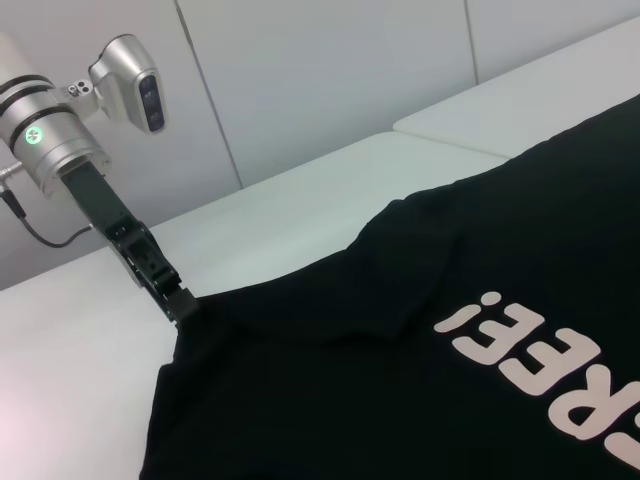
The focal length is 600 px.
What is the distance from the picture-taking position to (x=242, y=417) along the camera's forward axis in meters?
0.38

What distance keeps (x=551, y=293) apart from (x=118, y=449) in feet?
0.99

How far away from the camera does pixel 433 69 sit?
892 mm

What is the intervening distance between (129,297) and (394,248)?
26.6 centimetres

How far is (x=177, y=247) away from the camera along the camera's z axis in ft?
2.20

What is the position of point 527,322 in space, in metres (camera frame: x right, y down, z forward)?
(0.127, 0.051, 0.384)

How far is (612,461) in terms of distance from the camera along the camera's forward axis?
280mm

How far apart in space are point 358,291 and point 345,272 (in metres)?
0.03

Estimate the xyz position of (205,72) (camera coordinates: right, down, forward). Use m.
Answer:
(-0.153, -0.215, 0.774)

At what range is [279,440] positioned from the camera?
35.0 cm

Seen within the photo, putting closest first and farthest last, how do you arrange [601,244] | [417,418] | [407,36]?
[417,418] → [601,244] → [407,36]

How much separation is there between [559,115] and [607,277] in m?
0.36

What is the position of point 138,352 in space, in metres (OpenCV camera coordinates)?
(-0.153, 0.091, 0.496)

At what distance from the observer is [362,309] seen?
44.7 cm

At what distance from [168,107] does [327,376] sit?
1.645 feet

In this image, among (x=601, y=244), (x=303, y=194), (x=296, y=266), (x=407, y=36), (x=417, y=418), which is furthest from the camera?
(x=407, y=36)

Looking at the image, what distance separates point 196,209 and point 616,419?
57.2 cm

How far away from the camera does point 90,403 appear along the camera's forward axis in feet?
1.48

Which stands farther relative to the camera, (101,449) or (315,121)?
(315,121)

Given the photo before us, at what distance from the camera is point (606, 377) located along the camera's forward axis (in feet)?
1.07

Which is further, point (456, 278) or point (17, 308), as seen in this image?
point (17, 308)

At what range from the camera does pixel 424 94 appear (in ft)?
2.96

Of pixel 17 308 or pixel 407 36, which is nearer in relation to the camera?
pixel 17 308
